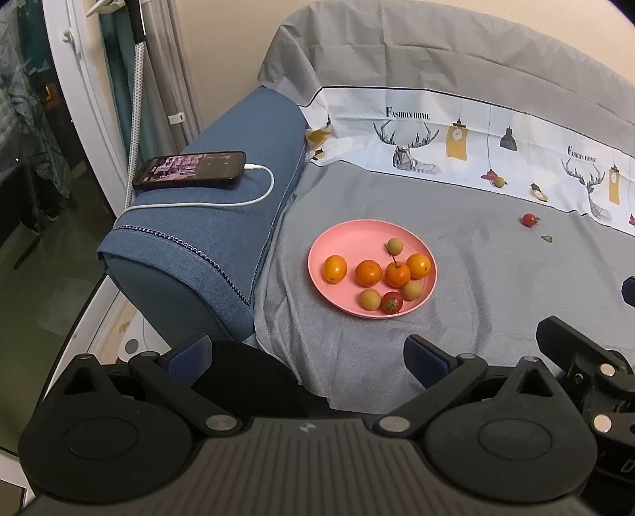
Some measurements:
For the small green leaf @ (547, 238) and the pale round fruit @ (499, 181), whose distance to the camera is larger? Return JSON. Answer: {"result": "pale round fruit"}
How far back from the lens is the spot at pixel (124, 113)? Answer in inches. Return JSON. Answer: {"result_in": 27.8}
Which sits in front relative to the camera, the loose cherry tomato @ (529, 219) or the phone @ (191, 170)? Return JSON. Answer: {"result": "phone"}
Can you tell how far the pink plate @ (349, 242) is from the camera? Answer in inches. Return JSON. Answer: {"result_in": 19.4}
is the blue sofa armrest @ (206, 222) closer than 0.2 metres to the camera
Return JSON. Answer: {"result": false}
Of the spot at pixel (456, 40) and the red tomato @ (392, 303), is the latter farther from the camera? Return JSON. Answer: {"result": false}
